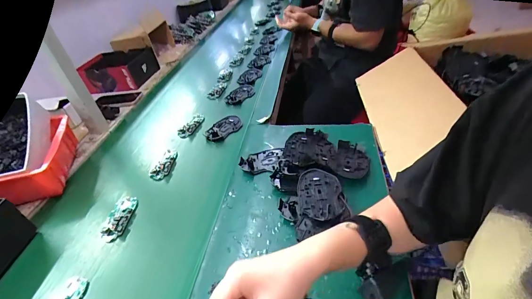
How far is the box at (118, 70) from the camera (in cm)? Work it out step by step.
Edge pixels: (79, 76), (159, 66)
Real size ≈ 30.0 cm
Size in pixels = √((159 - 79)² + (76 - 66)²) = 81 px
Focal length ≈ 290 px
Depth = focal length × real size / size in pixels = 290 × 30.0 / 81 = 107.4 cm
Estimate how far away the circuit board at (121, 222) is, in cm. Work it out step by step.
Edge pixels: (130, 196), (106, 242)
Real size ≈ 9.9 cm
Size in pixels = √((130 - 106)² + (242 - 196)²) = 52 px
Depth = focal length × real size / size in pixels = 290 × 9.9 / 52 = 55.2 cm
